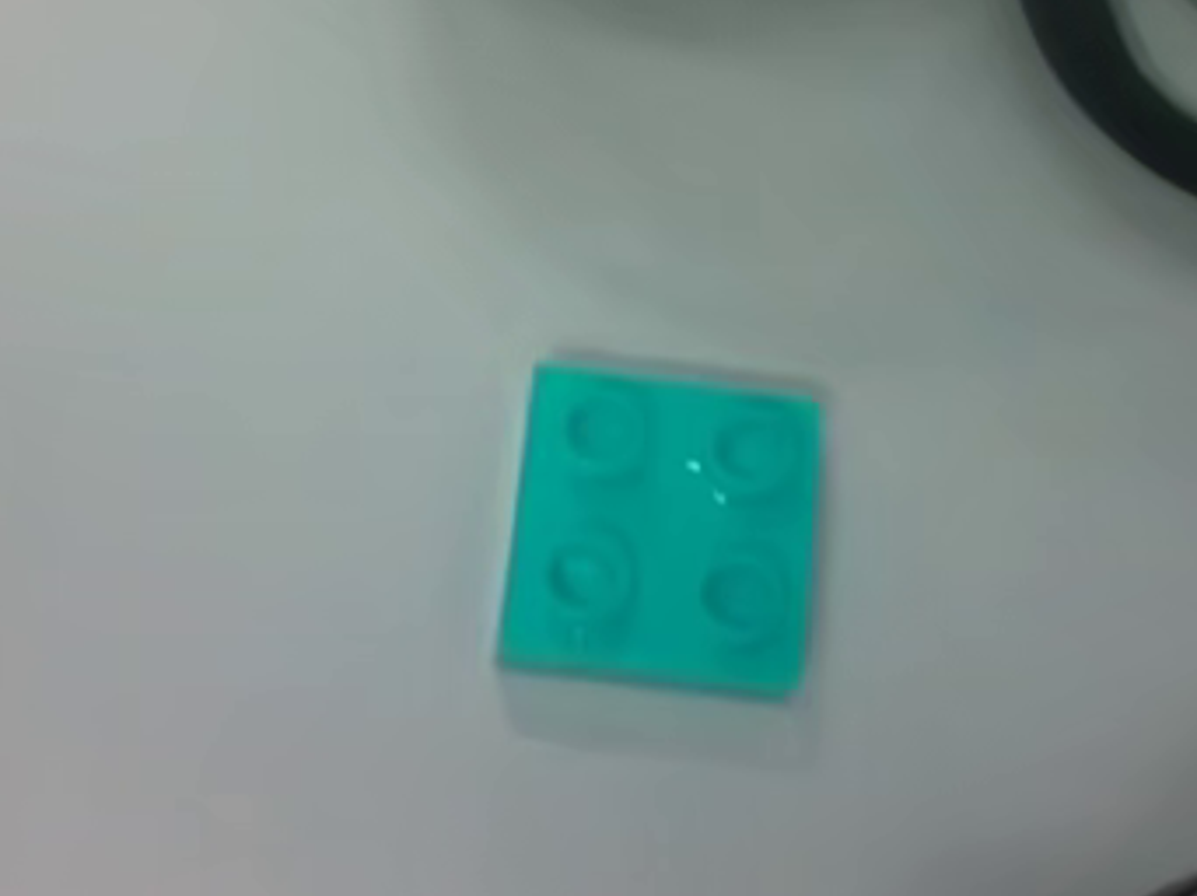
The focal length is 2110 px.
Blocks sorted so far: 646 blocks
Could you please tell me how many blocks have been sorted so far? 646 blocks
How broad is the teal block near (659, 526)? 3.3 cm
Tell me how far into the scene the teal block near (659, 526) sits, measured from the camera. 22.4 cm
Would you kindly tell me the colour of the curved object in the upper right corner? Black or very dark
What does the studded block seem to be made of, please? It seems to be made of plastic.
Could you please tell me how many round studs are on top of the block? There are four round studs on top of the block.
